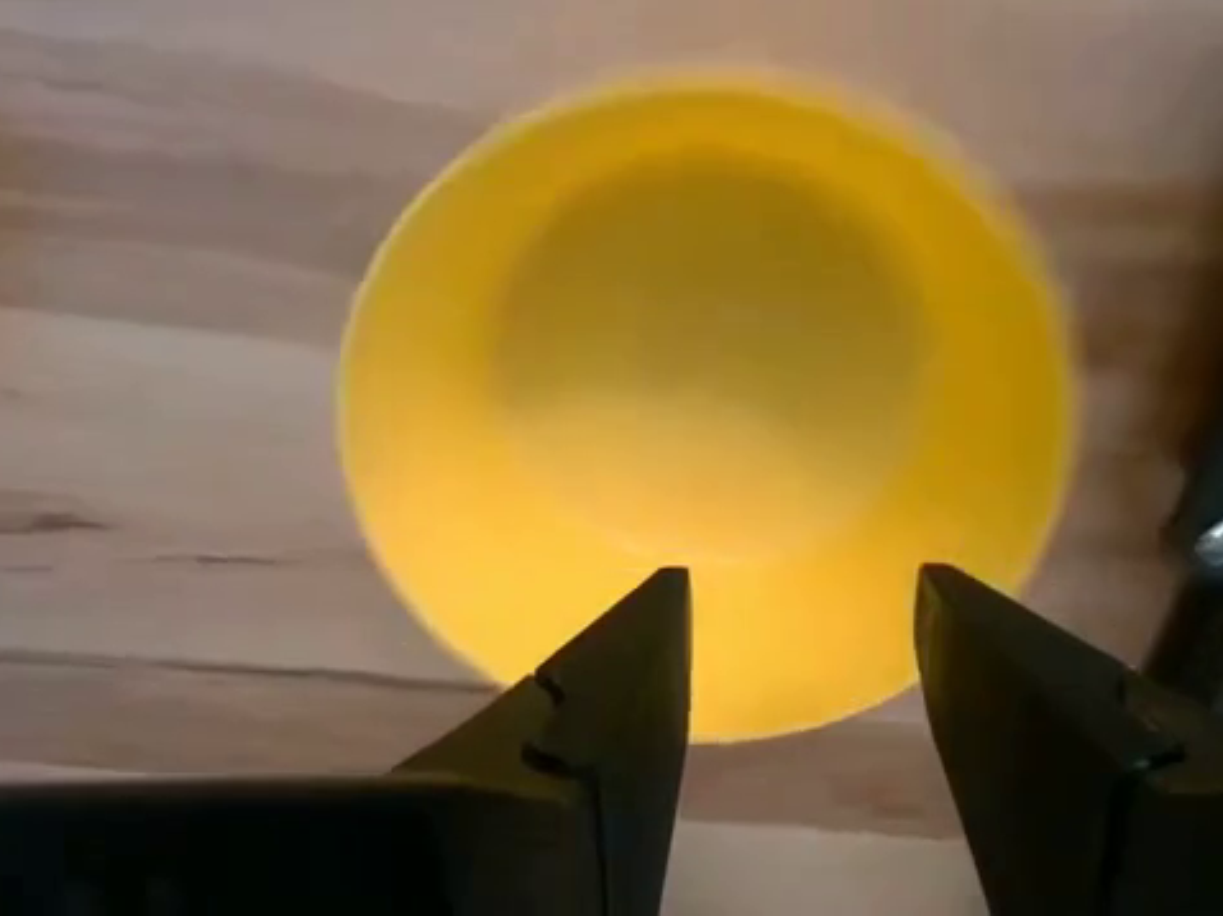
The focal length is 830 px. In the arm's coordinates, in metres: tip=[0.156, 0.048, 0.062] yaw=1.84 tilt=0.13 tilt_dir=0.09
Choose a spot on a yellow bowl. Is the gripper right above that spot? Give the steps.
Yellow bowl: at (704, 339)
Where the gripper would land: (791, 376)
Gap right in the image ~ -0.018 m
Gap up in the image ~ 0.008 m
Image right, in the arm's axes = (cos(yaw), sin(yaw)) = (cos(1.84), sin(1.84)) = (-0.266, 0.964)
Image up, in the arm's axes = (-sin(yaw), cos(yaw)) = (-0.964, -0.266)
Move = gap right * image right + gap up * image up = -0.018 * (-0.266, 0.964) + 0.008 * (-0.964, -0.266) = (-0.003, -0.019) m
Goal = tip + move = (0.156, 0.048) + (-0.003, -0.019) = (0.153, 0.029) m
Length of the move = sqrt((-0.003)**2 + (-0.019)**2) = 0.019 m
Lined up (within 0.02 m)? 0.019 < 0.02, so yes
